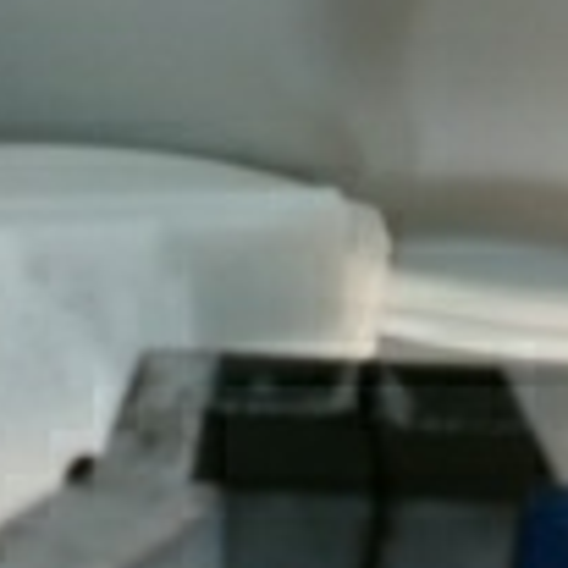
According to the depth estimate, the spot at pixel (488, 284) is 8.1 cm from the camera.
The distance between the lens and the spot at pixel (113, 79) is 7.8 cm.
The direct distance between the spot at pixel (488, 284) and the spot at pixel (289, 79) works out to 2.7 cm.
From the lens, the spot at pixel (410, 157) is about 8.0 cm away.
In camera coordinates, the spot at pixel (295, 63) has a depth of 7.6 cm.
